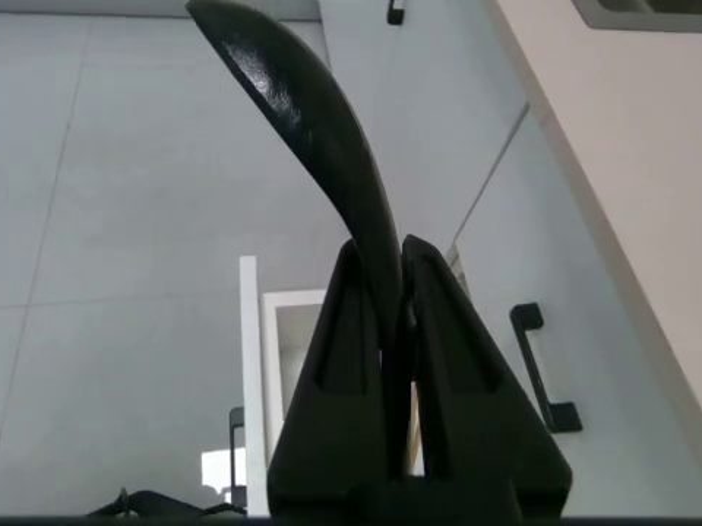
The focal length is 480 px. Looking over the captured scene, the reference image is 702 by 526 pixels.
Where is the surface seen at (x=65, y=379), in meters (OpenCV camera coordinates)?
(-0.686, 0.279, 1.148)

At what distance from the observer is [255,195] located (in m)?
1.343

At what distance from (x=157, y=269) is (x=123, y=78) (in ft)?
2.408

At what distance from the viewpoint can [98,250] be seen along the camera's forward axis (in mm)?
1305

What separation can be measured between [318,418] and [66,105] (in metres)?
1.760

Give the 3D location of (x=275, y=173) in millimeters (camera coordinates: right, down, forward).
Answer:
(-216, -258, 1375)

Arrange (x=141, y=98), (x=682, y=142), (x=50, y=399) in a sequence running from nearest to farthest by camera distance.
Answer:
(x=682, y=142)
(x=50, y=399)
(x=141, y=98)

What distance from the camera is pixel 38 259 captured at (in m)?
1.292

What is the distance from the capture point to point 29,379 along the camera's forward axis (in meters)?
1.147

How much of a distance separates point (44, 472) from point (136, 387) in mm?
249

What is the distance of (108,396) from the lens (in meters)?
1.128

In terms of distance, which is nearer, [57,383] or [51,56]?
[57,383]

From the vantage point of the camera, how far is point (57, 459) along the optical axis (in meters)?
1.064

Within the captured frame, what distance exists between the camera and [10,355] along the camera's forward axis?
1173 mm

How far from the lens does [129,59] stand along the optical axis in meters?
1.597

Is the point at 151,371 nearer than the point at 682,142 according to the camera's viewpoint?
No

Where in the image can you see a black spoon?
[290, 101]

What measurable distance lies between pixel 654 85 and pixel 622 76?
0.021m
